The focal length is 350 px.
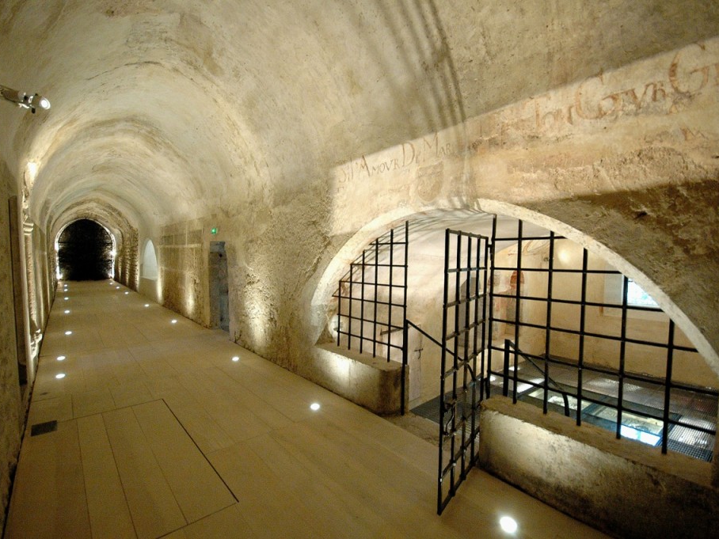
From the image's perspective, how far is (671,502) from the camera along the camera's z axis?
6.85 feet

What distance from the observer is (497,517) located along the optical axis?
2.47 meters

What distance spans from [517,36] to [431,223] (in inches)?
91.0

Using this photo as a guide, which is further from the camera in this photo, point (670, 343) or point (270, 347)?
point (270, 347)

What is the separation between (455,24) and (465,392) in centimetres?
265

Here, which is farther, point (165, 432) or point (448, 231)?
point (165, 432)

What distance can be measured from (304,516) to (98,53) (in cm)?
490

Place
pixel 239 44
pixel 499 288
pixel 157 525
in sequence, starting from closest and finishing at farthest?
1. pixel 157 525
2. pixel 239 44
3. pixel 499 288

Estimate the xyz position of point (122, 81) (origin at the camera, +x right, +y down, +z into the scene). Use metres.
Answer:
(-3.26, -2.58, 4.81)

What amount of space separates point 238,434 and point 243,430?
0.07 meters

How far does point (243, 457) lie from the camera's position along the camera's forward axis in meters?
3.12

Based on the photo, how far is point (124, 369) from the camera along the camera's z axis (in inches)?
213

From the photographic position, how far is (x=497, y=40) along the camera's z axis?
2.52m

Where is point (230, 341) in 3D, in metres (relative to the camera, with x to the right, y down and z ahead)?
(-2.59, 1.45, 7.07)

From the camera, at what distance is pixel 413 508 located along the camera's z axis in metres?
2.55

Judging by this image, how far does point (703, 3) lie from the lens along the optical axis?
1.78 meters

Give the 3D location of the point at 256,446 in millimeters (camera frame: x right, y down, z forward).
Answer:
(-974, 1661, 3311)

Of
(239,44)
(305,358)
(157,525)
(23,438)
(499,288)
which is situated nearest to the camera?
(157,525)

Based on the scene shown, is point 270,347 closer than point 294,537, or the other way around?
point 294,537

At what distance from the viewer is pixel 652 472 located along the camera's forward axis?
214 centimetres

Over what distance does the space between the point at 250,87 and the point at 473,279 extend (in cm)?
641

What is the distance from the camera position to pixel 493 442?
2912mm

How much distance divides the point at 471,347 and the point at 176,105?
8.56m
